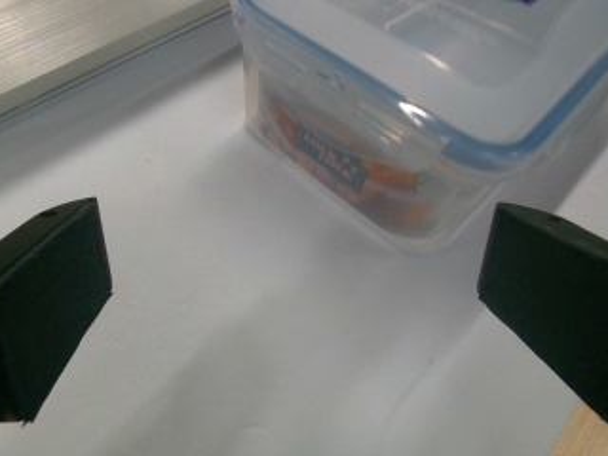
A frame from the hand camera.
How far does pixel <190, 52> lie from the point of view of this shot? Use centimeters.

about 23.5 centimeters

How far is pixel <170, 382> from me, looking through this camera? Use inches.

about 5.4 inches

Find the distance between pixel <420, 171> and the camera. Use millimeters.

about 140 millimeters

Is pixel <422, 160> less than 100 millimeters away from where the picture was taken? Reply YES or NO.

NO

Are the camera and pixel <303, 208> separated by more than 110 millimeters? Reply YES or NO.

YES

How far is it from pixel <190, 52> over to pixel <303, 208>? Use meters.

about 0.125 meters

